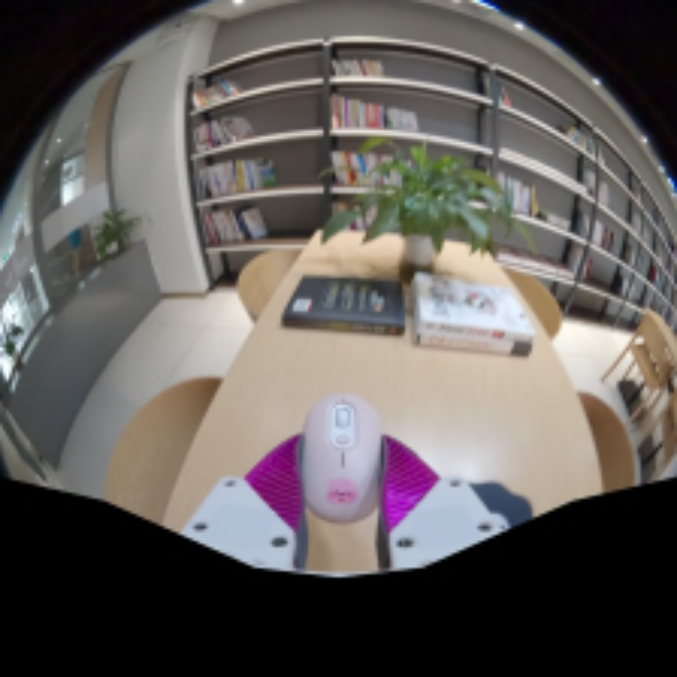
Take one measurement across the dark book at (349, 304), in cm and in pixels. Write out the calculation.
Real size ≈ 24.0 cm
Endpoints: (292, 300), (404, 308)
Apparent size = √((404 − 292)² + (308 − 300)²) = 112 px
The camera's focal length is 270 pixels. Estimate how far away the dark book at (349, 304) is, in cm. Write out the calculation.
Distance = focal length × real size / apparent size = 270 × 24.0 / 112 = 57.9 cm
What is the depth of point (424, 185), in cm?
51.6
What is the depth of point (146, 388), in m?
1.366
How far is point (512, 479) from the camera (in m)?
0.276
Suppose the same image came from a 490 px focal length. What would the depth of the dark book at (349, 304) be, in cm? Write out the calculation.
Distance = focal length × real size / apparent size = 490 × 24.0 / 112 = 105.0 cm
